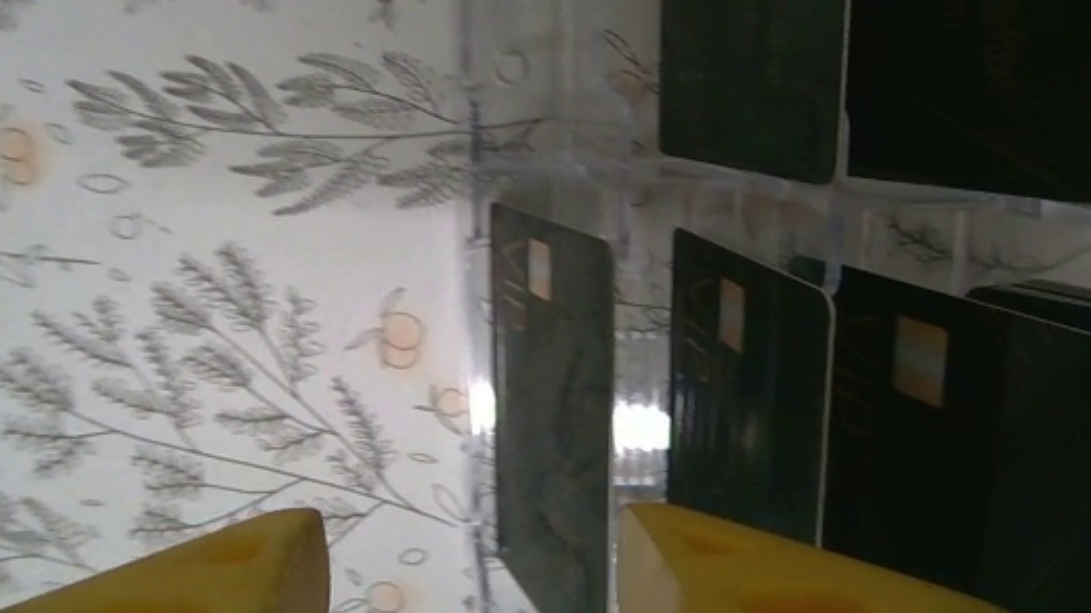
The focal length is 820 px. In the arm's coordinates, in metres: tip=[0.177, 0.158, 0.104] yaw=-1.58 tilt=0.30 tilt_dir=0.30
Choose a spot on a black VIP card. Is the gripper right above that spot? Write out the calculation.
Black VIP card: pixel (552, 288)
Where the gripper would land: (504, 340)
Error right in the image ~ 0.010 m
Error up in the image ~ 0.015 m
Image right, in the arm's axes = (cos(yaw), sin(yaw)) = (cos(-1.58), sin(-1.58)) = (-0.009, -1.000)
Image up, in the arm's axes = (-sin(yaw), cos(yaw)) = (1.000, -0.009)
Move = error right * image right + error up * image up = 0.010 * (-0.009, -1.000) + 0.015 * (1.000, -0.009) = (0.015, -0.010) m
Target = tip + move = (0.177, 0.158) + (0.015, -0.010) = (0.192, 0.148) m
Length of the move = sqrt(0.015**2 + (-0.010)**2) = 0.018 m
Lined up (within 0.02 m)? 0.018 < 0.02, so yes
